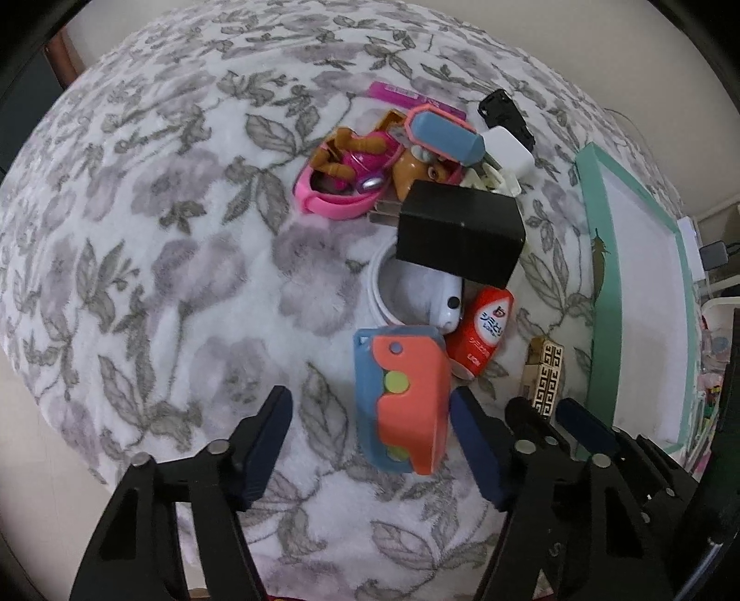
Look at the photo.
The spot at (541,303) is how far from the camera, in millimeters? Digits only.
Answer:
165
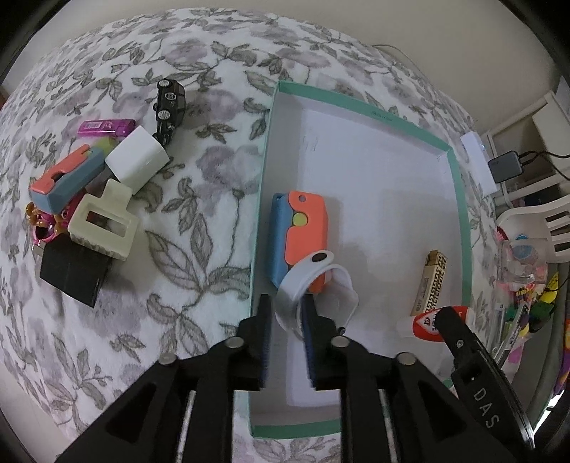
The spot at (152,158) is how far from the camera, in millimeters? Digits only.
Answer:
132
